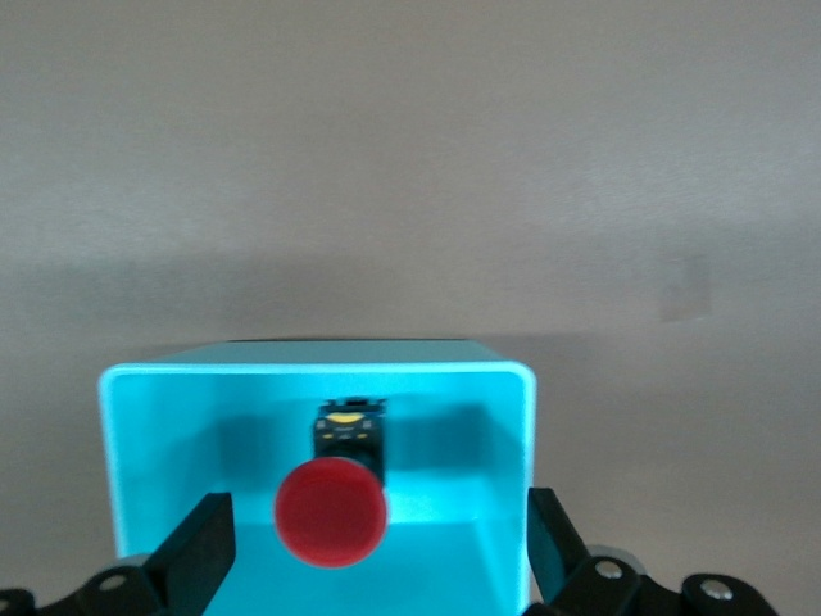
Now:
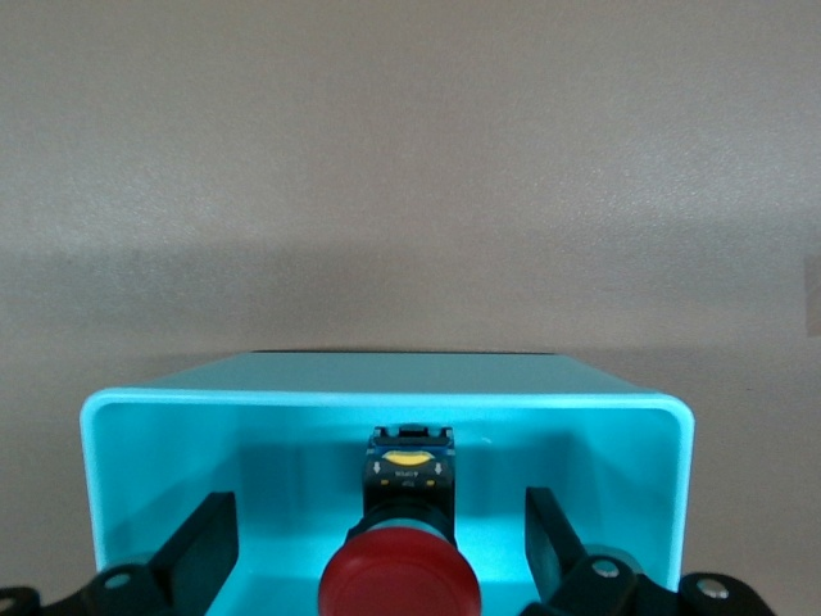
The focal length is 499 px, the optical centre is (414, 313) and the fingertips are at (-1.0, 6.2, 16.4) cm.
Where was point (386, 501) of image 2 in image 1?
[326, 449]
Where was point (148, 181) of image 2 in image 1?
[140, 206]
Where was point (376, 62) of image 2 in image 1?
[321, 112]
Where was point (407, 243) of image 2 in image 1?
[348, 253]
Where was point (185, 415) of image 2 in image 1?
[177, 384]
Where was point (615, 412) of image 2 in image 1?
[482, 376]
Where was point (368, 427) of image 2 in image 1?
[321, 400]
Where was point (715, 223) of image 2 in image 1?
[587, 236]
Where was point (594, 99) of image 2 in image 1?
[491, 141]
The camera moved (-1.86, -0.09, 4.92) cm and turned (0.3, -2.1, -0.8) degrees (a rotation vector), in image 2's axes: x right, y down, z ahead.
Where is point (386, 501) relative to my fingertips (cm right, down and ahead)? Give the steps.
In image 1: (326, 449)
Lens distortion: small
With the camera's turn undone = (326, 449) rotated by (-0.3, 2.1, 0.8) degrees = (343, 450)
Shift in y = 450 - 501 = -51 px
Pixels from centre = 450 - 313 = 137 px
Depth = (focal length * move down - pixels from centre * move ahead) / shift = (499 * (-0.09) - 137 * 4.92) / (-51) = (-44.91 - 674.04) / (-51) = -718.95 / (-51) = 14.1 cm
Right of the camera = (x - centre x) * depth / focal length = (386 - 414) * 14.1 / 499 = -0.8 cm
Down from the camera = (y - centre y) * depth / focal length = (501 - 313) * 14.1 / 499 = 5.3 cm
From the fingertips = (right, down, depth) - fingertips = (-0.8, 5.3, 14.1) - (-1.0, 6.2, 16.4) = (0.2, -0.9, -2.3) cm
Would the fingertips close on that exact spot? maybe
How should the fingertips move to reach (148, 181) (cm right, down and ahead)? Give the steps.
In image 1: (140, 206)
Lens distortion: small
With the camera's turn undone = (140, 206) rotated by (-0.3, 2.1, 0.8) degrees = (165, 207)
Shift in y = 207 - 181 = 26 px
Pixels from centre = 207 - 313 = -106 px
Depth = (focal length * move down - pixels from centre * move ahead) / shift = (499 * (-0.09) - (-106) * 4.92) / 26 = (-44.91 - (-521.52)) / 26 = 476.61 / 26 = 18.3 cm
Right of the camera: about -9.9 cm
Down from the camera: about -4.9 cm
From the fingertips = (right, down, depth) - fingertips = (-9.9, -4.9, 18.3) - (-1.0, 6.2, 16.4) = (-8.9, -11.1, 1.9) cm
Would the fingertips close on that exact spot? no
